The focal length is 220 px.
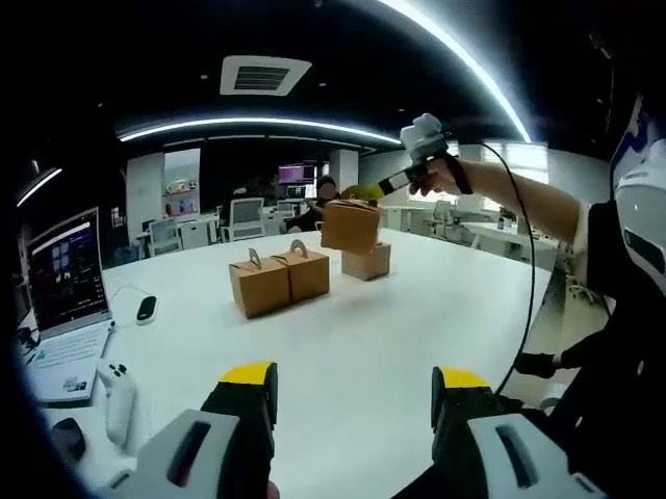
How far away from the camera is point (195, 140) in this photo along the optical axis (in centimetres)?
343.4

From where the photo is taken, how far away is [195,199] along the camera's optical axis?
3048 mm

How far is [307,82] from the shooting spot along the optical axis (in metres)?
2.174

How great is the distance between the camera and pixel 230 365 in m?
0.250

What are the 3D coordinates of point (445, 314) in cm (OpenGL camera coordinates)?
(18.7, -9.4, -39.5)

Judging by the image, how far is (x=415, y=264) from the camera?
695mm

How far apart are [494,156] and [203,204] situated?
6443 millimetres

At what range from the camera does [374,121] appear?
381.4 centimetres

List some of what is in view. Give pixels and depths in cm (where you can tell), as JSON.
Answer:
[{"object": "white controller", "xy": [117, 390]}, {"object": "mouse", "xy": [65, 437]}, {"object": "black remote", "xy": [145, 308]}, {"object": "white table", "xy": [395, 322], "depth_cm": 37.2}, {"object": "open laptop", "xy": [65, 276]}]

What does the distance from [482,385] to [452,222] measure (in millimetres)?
5025

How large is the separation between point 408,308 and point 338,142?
605.4cm

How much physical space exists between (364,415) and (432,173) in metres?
0.374

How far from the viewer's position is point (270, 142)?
4645 mm

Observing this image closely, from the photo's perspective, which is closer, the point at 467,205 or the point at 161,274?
the point at 161,274

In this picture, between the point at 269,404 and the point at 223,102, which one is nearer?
the point at 269,404

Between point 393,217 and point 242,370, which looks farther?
point 393,217

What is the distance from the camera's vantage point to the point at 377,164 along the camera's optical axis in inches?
238.36

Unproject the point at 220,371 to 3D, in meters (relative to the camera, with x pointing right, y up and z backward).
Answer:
(-0.175, -0.141, -0.234)
